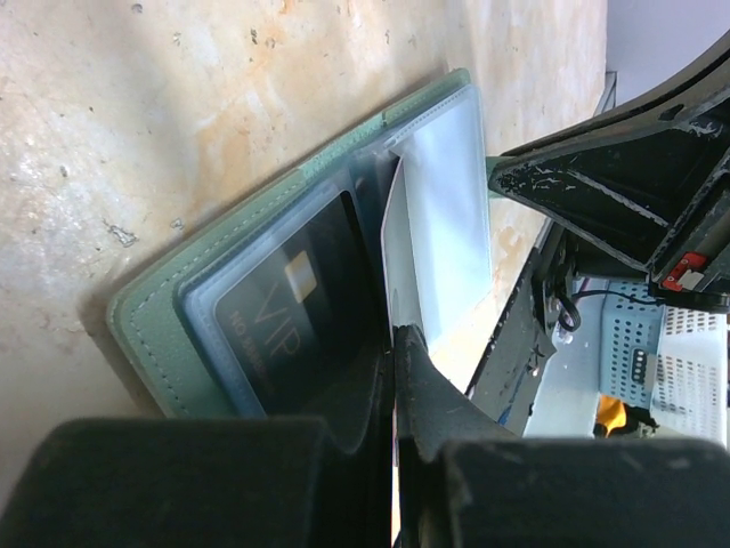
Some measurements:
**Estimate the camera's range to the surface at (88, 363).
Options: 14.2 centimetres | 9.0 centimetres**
9.0 centimetres

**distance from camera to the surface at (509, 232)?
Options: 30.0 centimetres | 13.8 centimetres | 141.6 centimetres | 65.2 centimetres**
30.0 centimetres

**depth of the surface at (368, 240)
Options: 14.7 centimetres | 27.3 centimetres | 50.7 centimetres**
14.7 centimetres

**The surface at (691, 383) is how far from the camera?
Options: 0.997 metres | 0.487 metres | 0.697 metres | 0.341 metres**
0.697 metres

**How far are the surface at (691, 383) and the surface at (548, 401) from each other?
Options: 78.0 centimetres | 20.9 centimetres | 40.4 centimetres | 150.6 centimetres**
40.4 centimetres

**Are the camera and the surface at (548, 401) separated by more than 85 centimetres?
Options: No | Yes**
No

